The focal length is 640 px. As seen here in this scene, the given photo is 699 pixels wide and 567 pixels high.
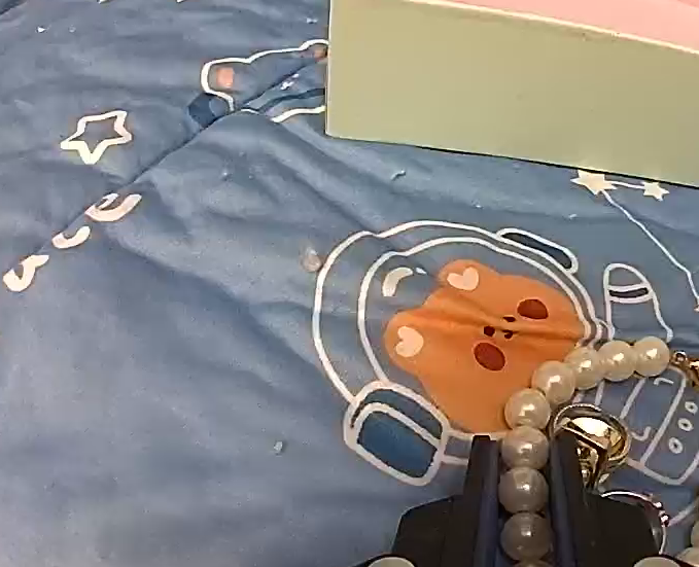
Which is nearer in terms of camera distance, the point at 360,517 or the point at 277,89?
the point at 360,517

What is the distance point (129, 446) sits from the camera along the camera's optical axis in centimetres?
12.0

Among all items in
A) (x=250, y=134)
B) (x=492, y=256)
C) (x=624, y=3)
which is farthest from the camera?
(x=624, y=3)

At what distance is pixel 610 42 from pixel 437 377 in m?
0.097

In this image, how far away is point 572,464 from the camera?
0.336 ft

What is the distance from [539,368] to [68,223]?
0.124 meters

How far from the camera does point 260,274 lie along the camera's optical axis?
150 millimetres

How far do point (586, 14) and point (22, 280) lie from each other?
242mm

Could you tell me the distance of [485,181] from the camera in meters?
0.176

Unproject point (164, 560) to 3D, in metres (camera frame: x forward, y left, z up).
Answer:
(0.107, 0.037, -0.050)

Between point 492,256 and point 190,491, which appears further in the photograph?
point 492,256

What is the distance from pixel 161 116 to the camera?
18.6cm

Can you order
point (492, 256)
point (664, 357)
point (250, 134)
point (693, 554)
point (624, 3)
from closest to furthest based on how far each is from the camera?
1. point (693, 554)
2. point (664, 357)
3. point (492, 256)
4. point (250, 134)
5. point (624, 3)

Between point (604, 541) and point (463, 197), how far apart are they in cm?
11.0

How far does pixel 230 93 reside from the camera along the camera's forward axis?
0.196 metres

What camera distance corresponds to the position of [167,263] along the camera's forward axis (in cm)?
14.9

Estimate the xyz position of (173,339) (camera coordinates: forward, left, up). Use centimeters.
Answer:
(13.7, 4.0, -1.2)

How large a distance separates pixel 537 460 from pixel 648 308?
2.25 inches

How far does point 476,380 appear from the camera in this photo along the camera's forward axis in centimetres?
13.4

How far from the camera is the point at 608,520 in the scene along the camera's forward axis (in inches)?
3.40

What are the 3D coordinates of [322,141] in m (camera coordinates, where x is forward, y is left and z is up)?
(0.183, 0.009, 0.041)

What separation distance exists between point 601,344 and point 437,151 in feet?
0.253

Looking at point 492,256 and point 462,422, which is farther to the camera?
point 492,256
